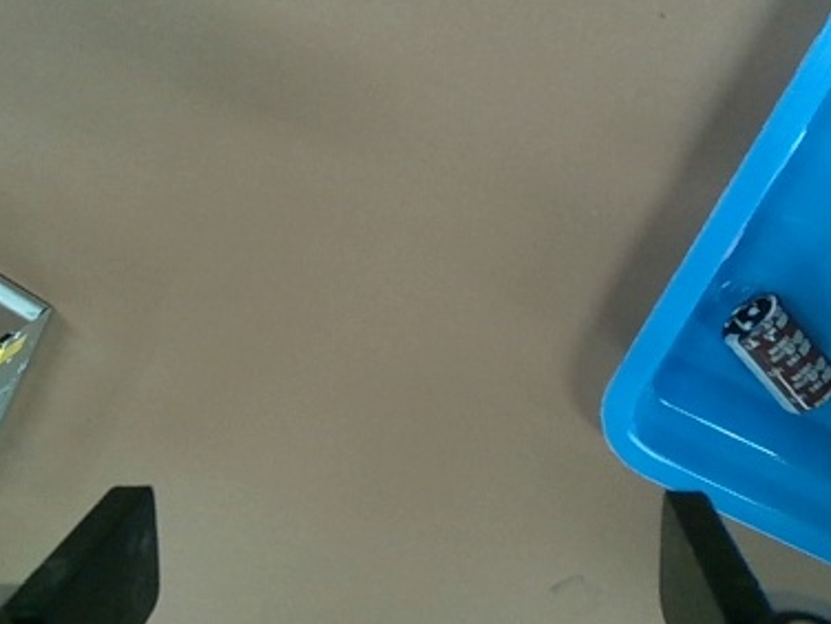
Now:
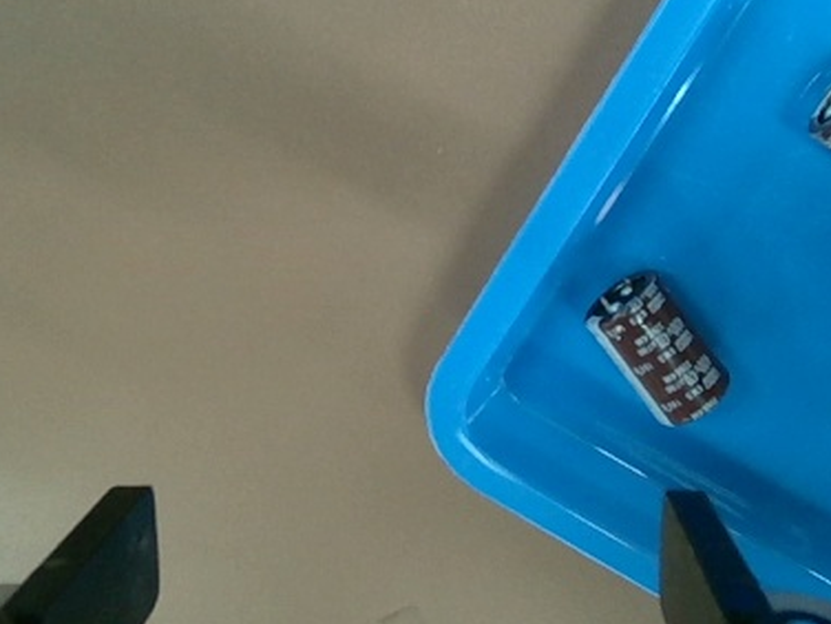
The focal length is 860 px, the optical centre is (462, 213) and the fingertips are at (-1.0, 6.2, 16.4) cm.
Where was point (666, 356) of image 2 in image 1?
[793, 360]
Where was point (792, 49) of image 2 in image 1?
out of view
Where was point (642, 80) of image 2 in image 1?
[768, 155]
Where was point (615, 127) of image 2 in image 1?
[749, 189]
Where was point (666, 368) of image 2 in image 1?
[793, 370]
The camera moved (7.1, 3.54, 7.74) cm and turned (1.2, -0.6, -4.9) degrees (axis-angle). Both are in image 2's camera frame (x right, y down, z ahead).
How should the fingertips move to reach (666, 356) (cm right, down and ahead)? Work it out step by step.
Same point in image 1: (793, 360)
Lens distortion: small
Without the rotation = (793, 360) rotated by (-1.2, 0.6, 4.9) degrees = (790, 408)
Parallax in x = 790 - 666 = 124 px
Pixels from centre = 790 - 462 = 328 px
Depth = (focal length · move right - pixels from centre · move ahead) / parallax = (860 · 7.1 - 328 · 7.74) / 124 = (6106 - 2538.72) / 124 = 3567.28 / 124 = 28.8 cm
Right of the camera = (x - centre x) · depth / focal length = (666 - 462) · 28.8 / 860 = 6.8 cm
Down from the camera = (y - centre y) · depth / focal length = (356 - 213) · 28.8 / 860 = 4.8 cm
From the fingertips = (right, down, depth) - fingertips = (6.8, 4.8, 28.8) - (-1.0, 6.2, 16.4) = (7.8, -1.4, 12.4) cm
Between the fingers? no
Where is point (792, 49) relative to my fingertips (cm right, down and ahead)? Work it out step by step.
Same point in image 1: out of view, so can't triangulate
Estimated depth ≈ 27.5 cm
Right of the camera = (x - centre x) · depth / focal length = (792 - 462) · 27.5 / 860 = 10.6 cm
Down from the camera = (y - centre y) · depth / focal length = (49 - 213) · 27.5 / 860 = -5.2 cm
From the fingertips = (right, down, depth) - fingertips = (10.6, -5.2, 27.5) - (-1.0, 6.2, 16.4) = (11.6, -11.4, 11.1) cm
Between the fingers? no
